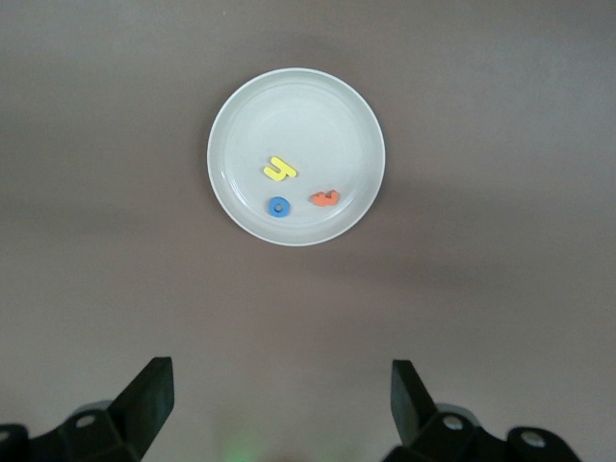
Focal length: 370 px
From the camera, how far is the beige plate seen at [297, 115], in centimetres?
41.6 centimetres.
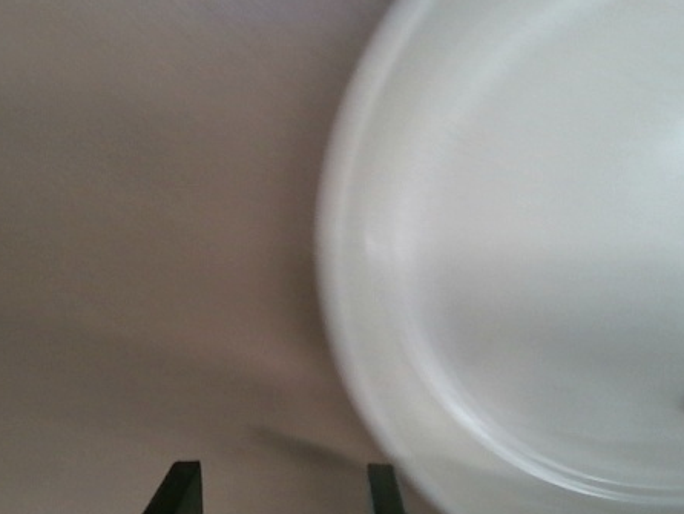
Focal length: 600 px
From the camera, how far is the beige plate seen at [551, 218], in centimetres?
16.6 centimetres.
